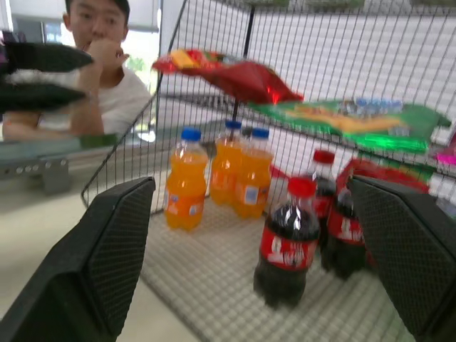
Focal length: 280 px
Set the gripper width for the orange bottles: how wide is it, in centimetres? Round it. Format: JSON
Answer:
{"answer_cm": 6}
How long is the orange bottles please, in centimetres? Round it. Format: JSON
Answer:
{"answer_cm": 15}
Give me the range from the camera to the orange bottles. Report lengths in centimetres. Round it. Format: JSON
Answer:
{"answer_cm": 42}
